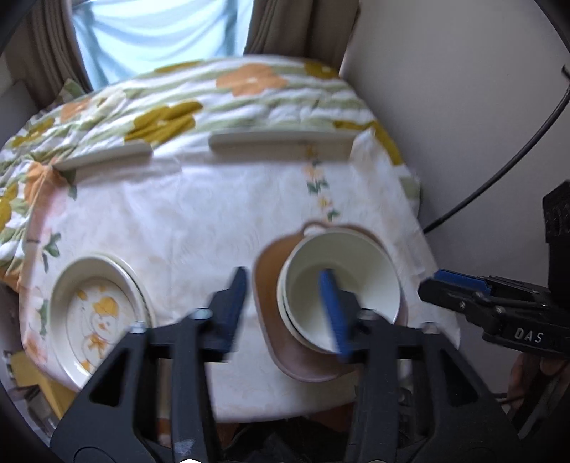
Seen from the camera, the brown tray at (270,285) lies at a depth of 18.8 centimeters.
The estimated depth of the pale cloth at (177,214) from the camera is 27.2 centimeters.
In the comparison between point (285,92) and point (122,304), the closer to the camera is point (122,304).
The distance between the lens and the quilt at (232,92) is 71.8 centimeters.
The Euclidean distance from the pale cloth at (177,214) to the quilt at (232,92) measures 65.1 centimeters.
